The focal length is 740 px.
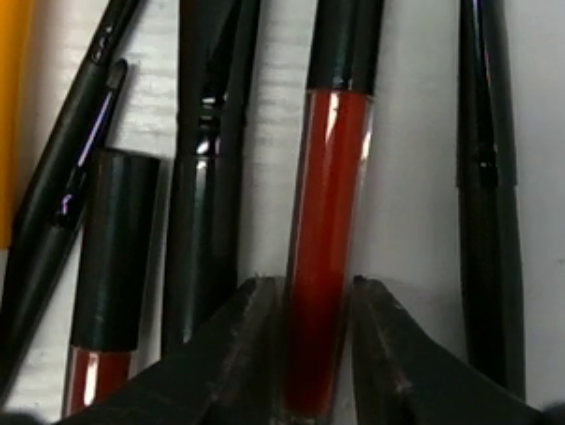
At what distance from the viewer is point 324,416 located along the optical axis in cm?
14.4

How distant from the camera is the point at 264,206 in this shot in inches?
5.89

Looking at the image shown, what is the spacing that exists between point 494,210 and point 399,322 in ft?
0.124

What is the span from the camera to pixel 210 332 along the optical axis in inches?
4.34

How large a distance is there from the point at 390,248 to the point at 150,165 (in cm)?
5.0

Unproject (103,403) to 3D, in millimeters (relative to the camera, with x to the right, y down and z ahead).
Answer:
(-20, 22, 85)

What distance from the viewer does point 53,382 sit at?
154 millimetres

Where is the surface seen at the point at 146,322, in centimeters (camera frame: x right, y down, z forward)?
(-2.7, 2.2, 15.2)

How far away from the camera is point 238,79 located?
141mm

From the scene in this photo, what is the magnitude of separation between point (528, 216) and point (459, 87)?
0.030 metres

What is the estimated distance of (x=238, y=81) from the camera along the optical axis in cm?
14.1

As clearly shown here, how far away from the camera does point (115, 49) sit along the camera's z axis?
0.485 feet

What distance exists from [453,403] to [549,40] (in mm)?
91

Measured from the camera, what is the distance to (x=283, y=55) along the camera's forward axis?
0.485 ft

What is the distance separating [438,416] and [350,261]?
0.068m

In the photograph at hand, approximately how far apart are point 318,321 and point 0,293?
61 millimetres

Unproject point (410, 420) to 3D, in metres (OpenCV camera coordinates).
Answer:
(0.013, 0.021, 0.076)

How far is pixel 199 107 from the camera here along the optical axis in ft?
0.460
